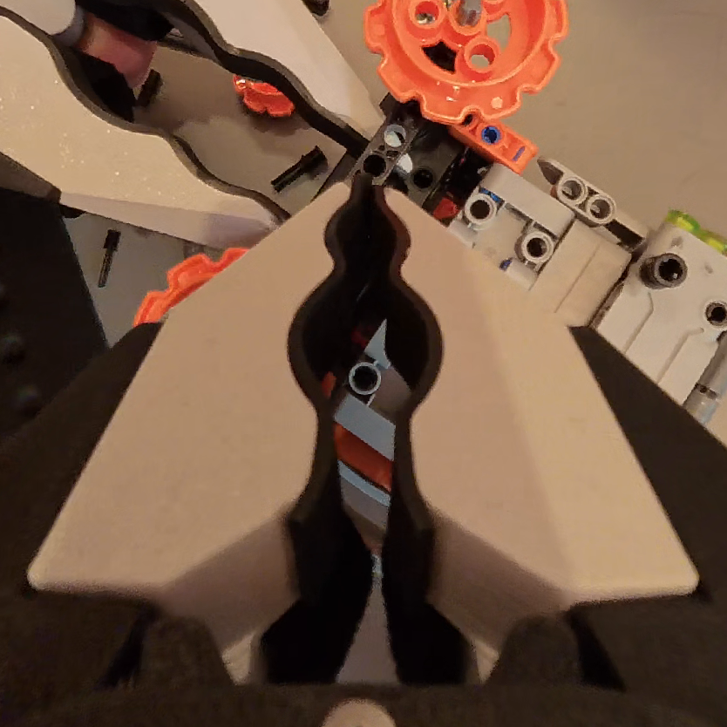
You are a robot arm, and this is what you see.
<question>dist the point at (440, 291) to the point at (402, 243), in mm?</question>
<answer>17</answer>
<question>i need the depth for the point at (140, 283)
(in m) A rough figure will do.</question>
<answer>0.28</answer>
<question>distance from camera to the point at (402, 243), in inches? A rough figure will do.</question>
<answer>4</answer>
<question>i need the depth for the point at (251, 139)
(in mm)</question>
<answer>275</answer>
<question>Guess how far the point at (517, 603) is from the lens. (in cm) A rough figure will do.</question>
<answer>7</answer>
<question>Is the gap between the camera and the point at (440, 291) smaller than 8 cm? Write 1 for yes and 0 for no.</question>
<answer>0</answer>
